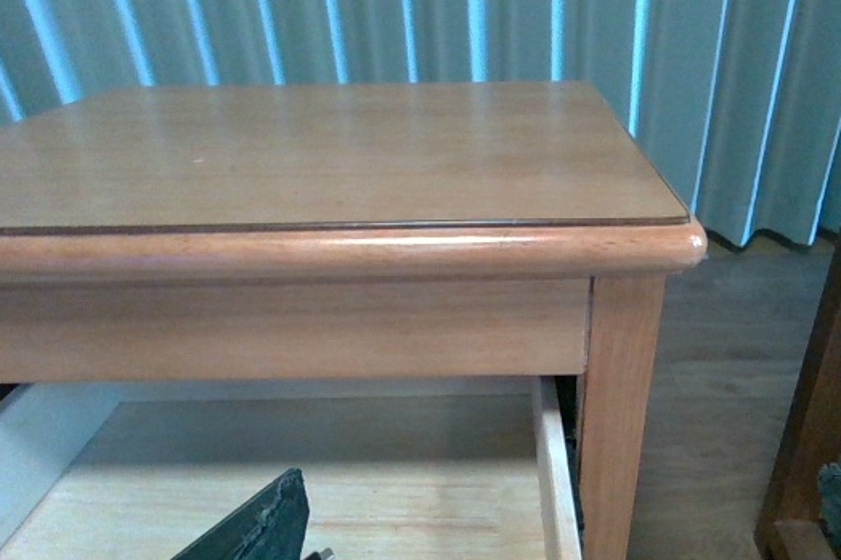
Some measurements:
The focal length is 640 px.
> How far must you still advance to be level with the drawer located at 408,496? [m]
0.244 m
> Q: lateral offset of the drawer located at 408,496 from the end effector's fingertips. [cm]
7.4 cm left
